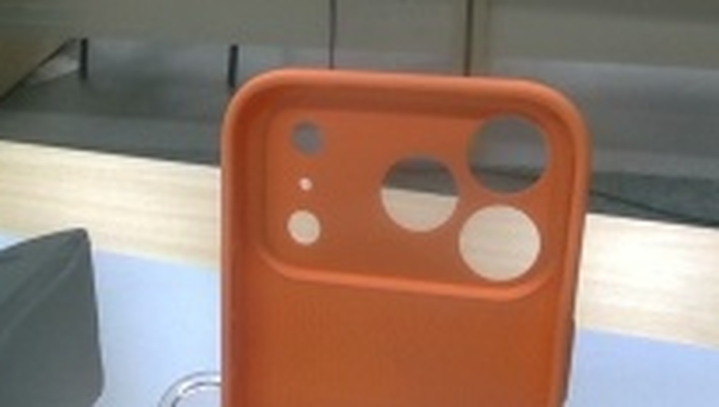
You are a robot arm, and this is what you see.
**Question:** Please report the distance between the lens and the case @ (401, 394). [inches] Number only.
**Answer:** 6.8

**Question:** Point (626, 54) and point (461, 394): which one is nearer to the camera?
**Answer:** point (461, 394)

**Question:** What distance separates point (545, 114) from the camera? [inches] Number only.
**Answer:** 6.0

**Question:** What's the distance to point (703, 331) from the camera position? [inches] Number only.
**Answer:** 12.5

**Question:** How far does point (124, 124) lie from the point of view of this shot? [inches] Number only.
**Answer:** 72.4

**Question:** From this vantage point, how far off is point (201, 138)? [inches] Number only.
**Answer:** 69.6

